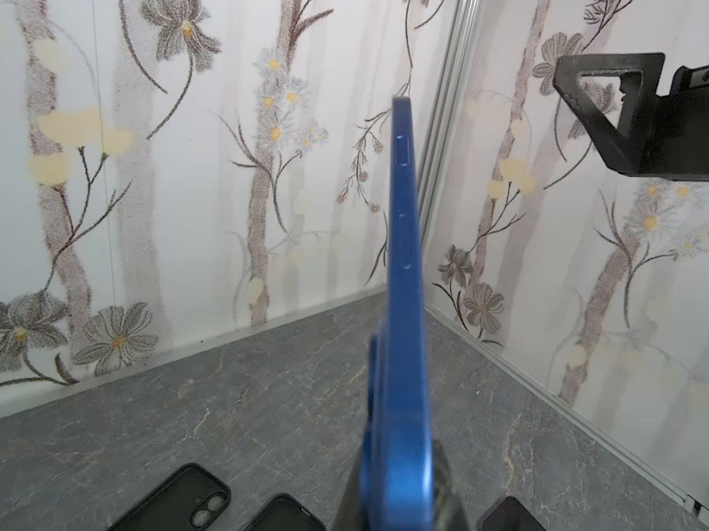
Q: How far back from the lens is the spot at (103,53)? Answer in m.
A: Close to 0.490 m.
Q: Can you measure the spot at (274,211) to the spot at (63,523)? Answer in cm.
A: Estimated: 44.6 cm.
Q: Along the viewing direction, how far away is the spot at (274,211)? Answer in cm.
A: About 72.4 cm.
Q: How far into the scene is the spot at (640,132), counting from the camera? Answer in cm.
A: Maybe 20.8 cm.
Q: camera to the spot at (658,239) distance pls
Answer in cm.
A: Around 57.9 cm.
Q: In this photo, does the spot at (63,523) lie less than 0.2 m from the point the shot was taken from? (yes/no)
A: No.
